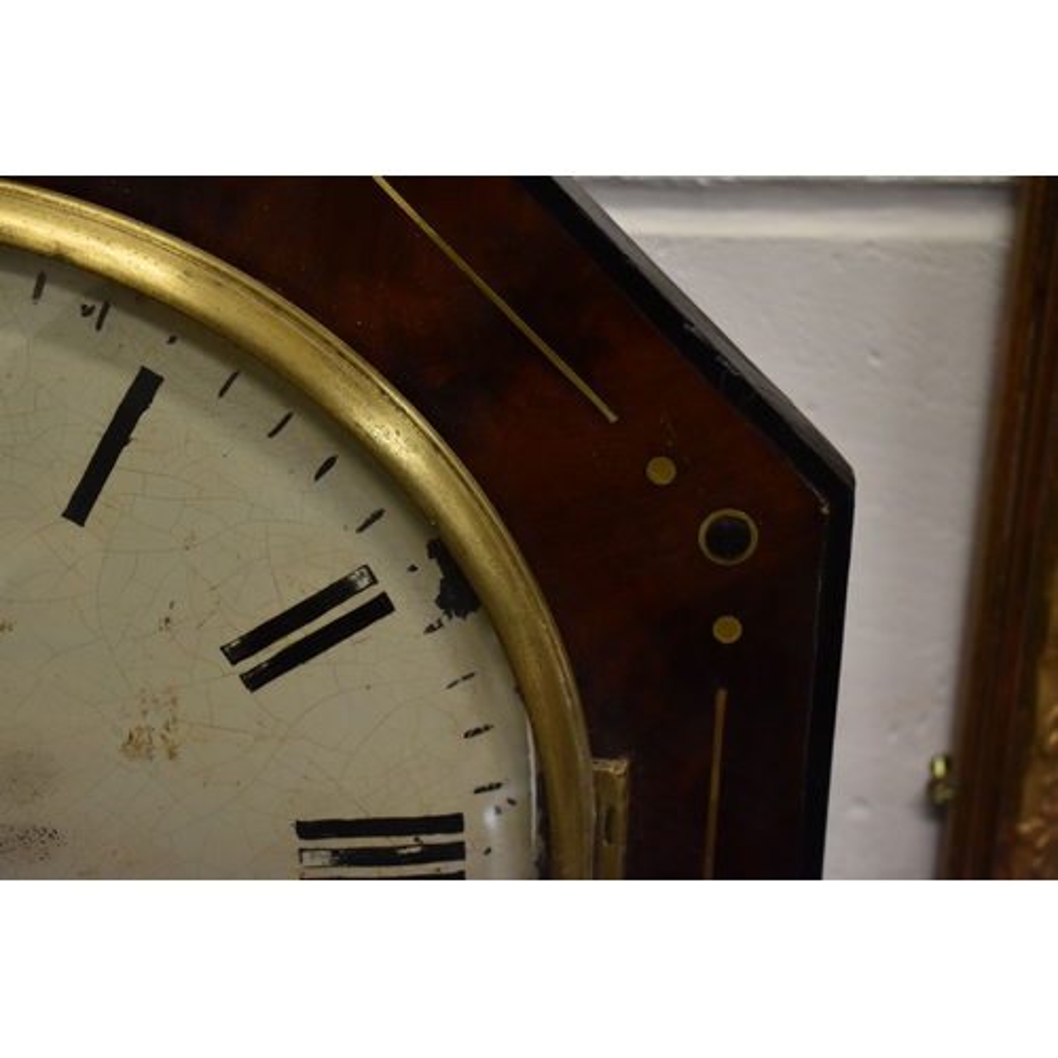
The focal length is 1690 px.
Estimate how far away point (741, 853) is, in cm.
41.9
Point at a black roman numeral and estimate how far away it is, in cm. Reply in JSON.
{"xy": [305, 618], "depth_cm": 39.7}
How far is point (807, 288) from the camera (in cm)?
45.5
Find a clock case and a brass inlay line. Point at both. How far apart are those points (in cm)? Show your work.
Clock case: at (587, 477), depth ≈ 39.3 cm
Brass inlay line: at (498, 299), depth ≈ 38.3 cm
Gap in the image plane ≈ 4.5 cm
Depth gap = 39.3 − 38.3 = 1.0 cm
Straight-line distance = √(gap in the image plane² + depth gap²) = √(4.5² + 1.0²) = 4.6 cm
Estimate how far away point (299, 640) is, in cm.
39.9
